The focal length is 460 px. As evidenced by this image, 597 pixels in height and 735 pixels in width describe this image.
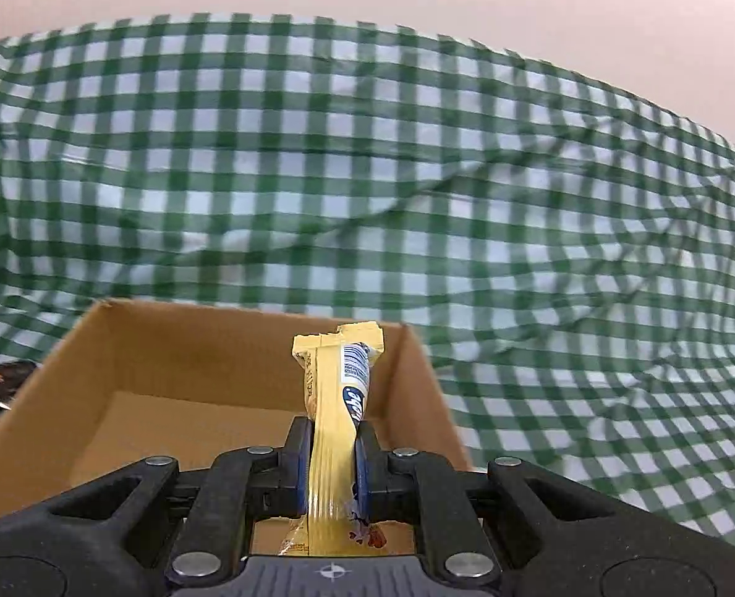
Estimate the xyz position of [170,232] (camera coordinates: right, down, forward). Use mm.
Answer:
(-256, -89, 563)

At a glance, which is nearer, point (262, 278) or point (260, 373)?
point (260, 373)

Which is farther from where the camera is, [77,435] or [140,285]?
[140,285]

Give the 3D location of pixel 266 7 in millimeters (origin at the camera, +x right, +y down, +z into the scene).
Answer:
(-153, -471, 625)

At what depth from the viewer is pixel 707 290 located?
27.74 inches

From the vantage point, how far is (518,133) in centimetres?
63.0

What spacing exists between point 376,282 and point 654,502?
0.45m

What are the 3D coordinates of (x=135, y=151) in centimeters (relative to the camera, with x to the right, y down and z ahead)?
(-31.5, -20.7, 55.9)

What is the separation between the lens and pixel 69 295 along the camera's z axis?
563mm

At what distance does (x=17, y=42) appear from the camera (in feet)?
1.64

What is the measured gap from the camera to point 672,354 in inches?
26.36

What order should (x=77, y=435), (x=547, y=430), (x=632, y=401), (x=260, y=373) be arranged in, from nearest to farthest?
(x=77, y=435) → (x=260, y=373) → (x=547, y=430) → (x=632, y=401)

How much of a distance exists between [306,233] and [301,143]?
12.5cm

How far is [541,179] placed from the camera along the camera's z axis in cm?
64.5

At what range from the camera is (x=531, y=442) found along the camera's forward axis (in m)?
0.48

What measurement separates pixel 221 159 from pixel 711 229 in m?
0.88

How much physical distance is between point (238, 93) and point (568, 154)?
493mm

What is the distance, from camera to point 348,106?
0.59 meters

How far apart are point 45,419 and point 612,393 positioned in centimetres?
65.8

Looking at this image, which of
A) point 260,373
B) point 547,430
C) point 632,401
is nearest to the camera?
point 260,373

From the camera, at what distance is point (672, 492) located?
411 mm

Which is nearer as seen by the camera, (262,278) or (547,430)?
(547,430)

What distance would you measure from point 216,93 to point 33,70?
31.6cm
